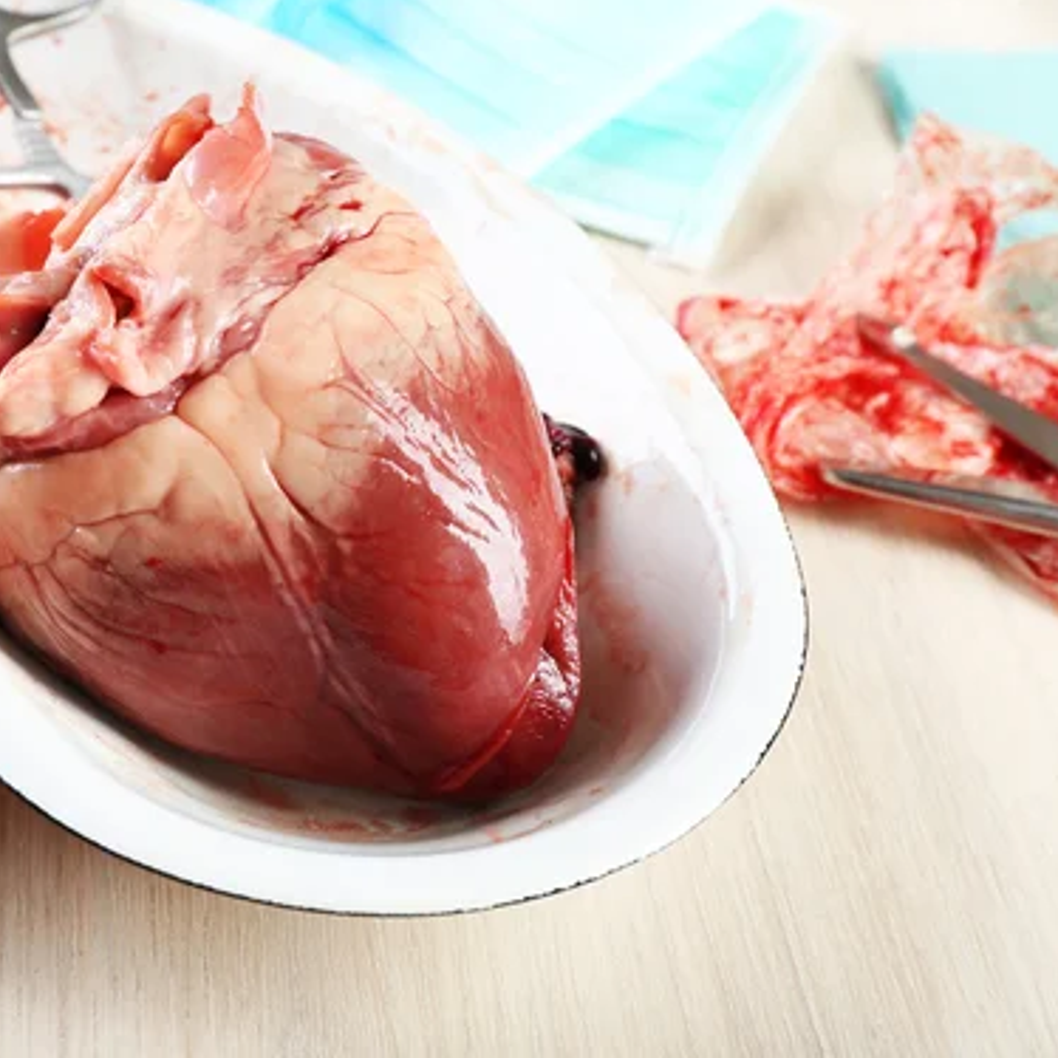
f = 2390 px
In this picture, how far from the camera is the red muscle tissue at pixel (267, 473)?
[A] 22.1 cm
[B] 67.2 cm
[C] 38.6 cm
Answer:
C
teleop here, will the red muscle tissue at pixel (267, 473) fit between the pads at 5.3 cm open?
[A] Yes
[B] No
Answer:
B
